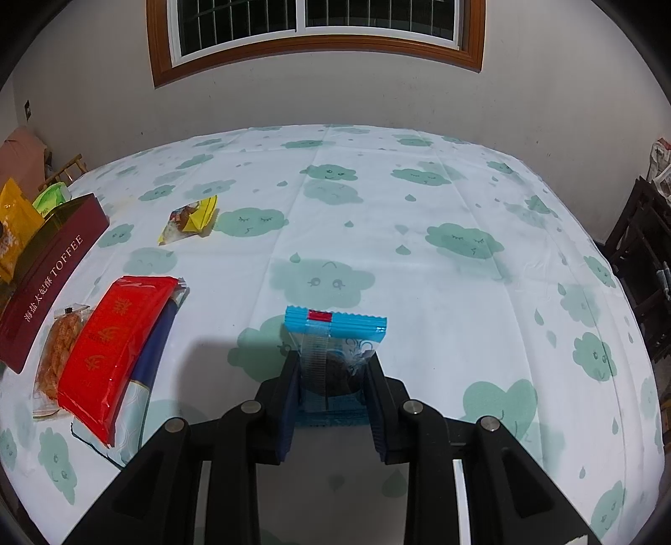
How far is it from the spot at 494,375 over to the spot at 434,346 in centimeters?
4
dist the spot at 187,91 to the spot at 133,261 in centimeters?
125
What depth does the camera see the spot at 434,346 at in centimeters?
13
